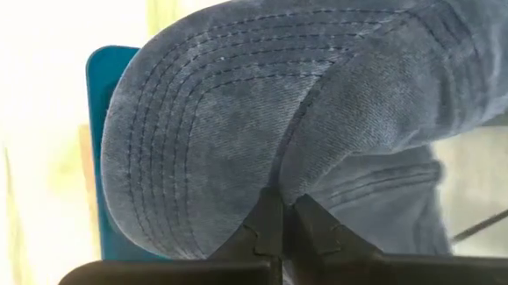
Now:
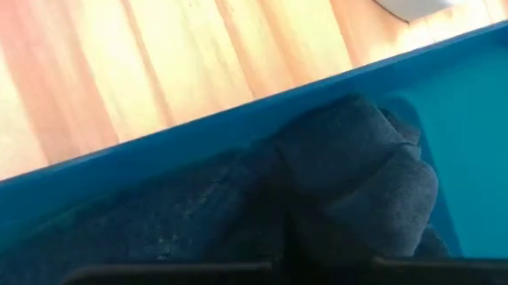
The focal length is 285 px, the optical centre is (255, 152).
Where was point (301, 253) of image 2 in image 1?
on the gripper
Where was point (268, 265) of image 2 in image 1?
on the gripper
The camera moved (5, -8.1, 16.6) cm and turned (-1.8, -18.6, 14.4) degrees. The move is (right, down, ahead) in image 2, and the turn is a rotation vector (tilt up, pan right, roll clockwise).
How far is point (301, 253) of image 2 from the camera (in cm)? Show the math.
In image 1: it moves with the camera, so can't triangulate
Depth ~ 7.3 cm
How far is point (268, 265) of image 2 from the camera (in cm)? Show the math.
In image 1: it moves with the camera, so can't triangulate
Depth ~ 3.5 cm
